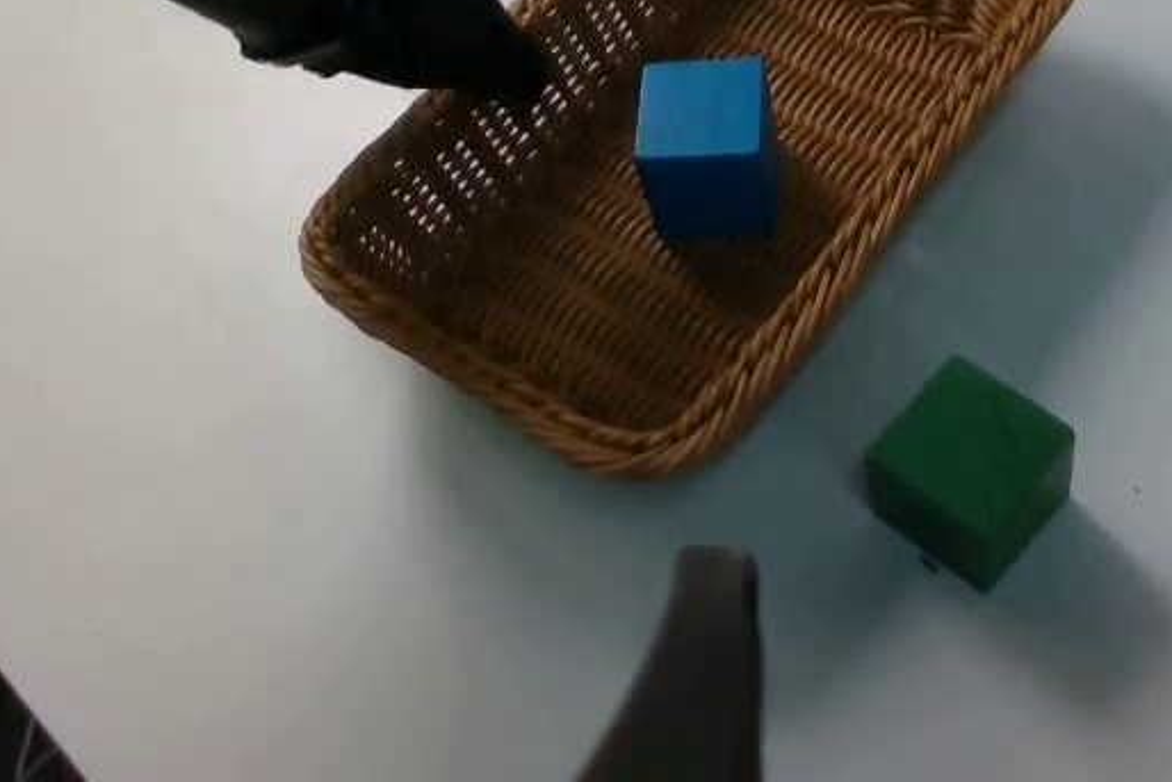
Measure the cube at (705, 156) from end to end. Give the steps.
Physical size ~ 7.1 cm
Edges: (700, 60), (710, 238)
Size in the image = sqrt((710 - 700)**2 + (238 - 60)**2) = 178 px
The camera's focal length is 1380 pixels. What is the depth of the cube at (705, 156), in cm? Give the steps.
Distance from the camera = focal length * physical size / size in the image = 1380 * 7.1 / 178 = 55.0 cm
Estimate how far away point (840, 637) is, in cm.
48.1
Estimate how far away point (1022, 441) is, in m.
0.46
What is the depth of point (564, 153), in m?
0.61
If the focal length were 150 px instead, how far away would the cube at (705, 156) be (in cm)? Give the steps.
Distance from the camera = focal length * physical size / size in the image = 150 * 7.1 / 178 = 6.0 cm
